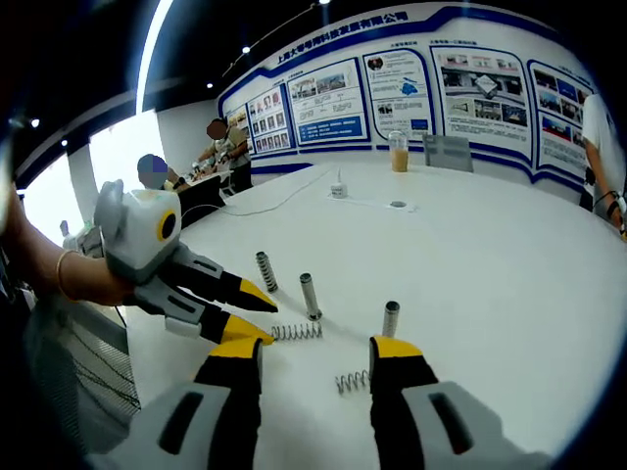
**Question:** The surface at <299, 137> is how far from the surface at <281, 144>, in metres? No need to be exact.
**Answer:** 0.4 meters.

**Question:** The surface at <252, 153> is how far from the surface at <361, 391>, in metres? No need to be exact.
**Answer:** 4.3 meters.

**Question:** The surface at <280, 140> is how far from the surface at <318, 290>, in metres? No need to be exact.
**Answer:** 3.3 meters.

**Question:** Compare the surface at <318, 290> with the surface at <280, 140>: which one is closer to the camera?
**Answer:** The surface at <318, 290>.

**Question:** Note to self: check how much farther the surface at <252, 153> is from the camera than the surface at <299, 137>. In metres, please. No need to be exact.
**Answer:** 1.0 meters.

**Question:** Does the surface at <361, 391> lie farther from the camera than the surface at <281, 144>? Write 1 for yes and 0 for no.
**Answer:** 0

